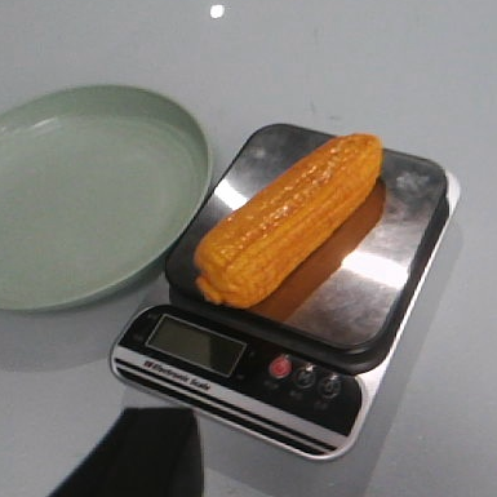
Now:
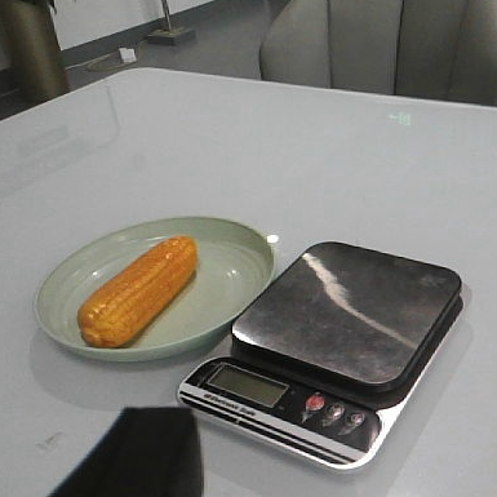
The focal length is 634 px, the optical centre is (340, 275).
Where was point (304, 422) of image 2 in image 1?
[269, 397]
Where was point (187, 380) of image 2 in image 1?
[121, 341]
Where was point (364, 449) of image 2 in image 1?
[345, 432]
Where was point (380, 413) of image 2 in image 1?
[359, 379]
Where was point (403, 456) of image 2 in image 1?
[387, 418]
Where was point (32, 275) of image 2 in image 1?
out of view
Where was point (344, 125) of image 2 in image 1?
out of view
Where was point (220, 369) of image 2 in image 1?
[159, 323]
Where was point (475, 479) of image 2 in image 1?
[471, 444]
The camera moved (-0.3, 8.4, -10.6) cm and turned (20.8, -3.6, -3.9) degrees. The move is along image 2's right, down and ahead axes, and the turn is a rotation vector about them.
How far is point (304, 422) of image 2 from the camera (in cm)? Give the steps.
Match in image 1: (269, 397)
Lens distortion: small
Corrected for the turn = (269, 397) rotated by (-20.8, 3.6, 3.9) degrees = (284, 660)
Shift in y = 660 - 422 = 238 px
Pixels from centre = 660 - 275 = 385 px
Depth = (focal length * move down - pixels from centre * move ahead) / shift = (634 * 8.4 - 385 * (-10.6)) / 238 = (5325.6 - (-4081)) / 238 = 9406.6 / 238 = 39.5 cm
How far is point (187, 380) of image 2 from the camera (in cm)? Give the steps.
Match in image 1: (121, 341)
Lens distortion: small
Corrected for the turn = (121, 341) rotated by (-20.8, 3.6, 3.9) degrees = (132, 574)
Shift in y = 574 - 380 = 194 px
Pixels from centre = 574 - 275 = 299 px
Depth = (focal length * move down - pixels from centre * move ahead) / shift = (634 * 8.4 - 299 * (-10.6)) / 194 = (5325.6 - (-3169.4)) / 194 = 8495 / 194 = 43.8 cm
